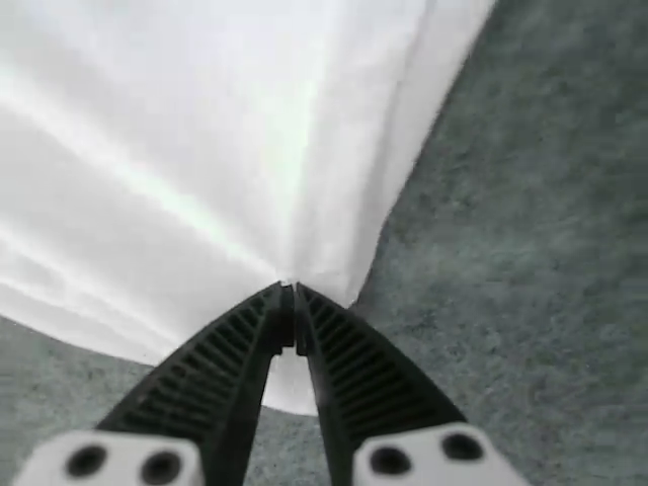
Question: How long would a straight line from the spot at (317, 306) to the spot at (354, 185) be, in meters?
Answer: about 0.033 m

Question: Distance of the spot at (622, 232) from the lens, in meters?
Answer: about 0.119 m

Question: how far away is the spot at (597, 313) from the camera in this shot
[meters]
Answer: about 0.133 m

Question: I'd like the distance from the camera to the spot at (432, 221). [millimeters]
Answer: about 120 mm

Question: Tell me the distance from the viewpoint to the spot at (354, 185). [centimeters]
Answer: about 11.3 cm

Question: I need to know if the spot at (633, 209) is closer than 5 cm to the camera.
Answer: no

